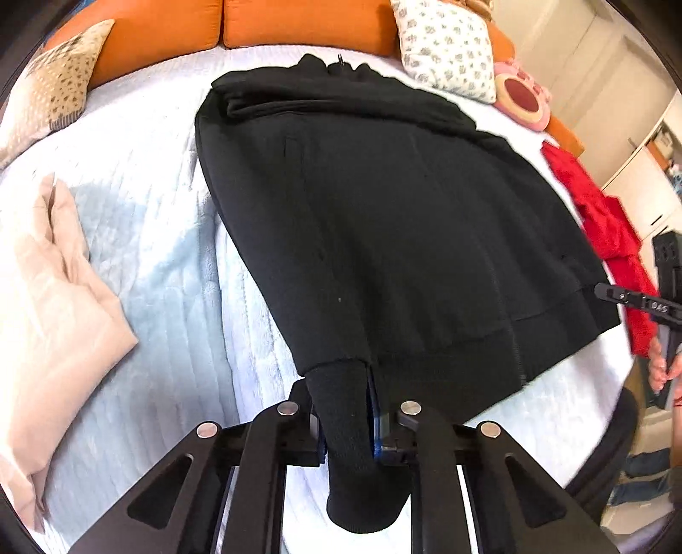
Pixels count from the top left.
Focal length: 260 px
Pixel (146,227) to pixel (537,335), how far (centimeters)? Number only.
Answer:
39.0
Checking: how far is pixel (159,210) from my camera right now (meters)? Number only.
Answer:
0.201
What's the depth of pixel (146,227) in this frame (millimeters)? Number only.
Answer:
190
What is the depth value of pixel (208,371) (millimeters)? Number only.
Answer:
160
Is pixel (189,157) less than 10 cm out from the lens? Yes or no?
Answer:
No
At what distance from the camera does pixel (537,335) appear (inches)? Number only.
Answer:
8.1
